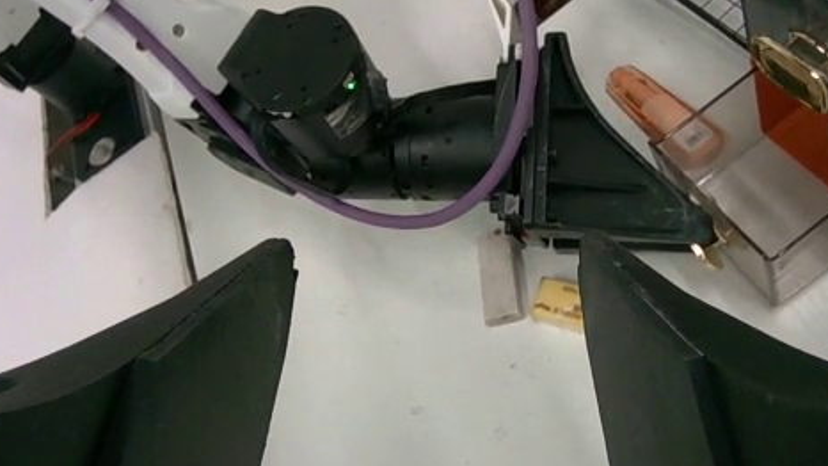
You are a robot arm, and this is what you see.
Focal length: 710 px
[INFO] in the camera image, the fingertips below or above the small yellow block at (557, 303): above
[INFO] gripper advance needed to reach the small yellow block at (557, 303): 10.1 cm
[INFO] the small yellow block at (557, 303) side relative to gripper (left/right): right
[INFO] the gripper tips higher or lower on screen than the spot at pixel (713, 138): lower
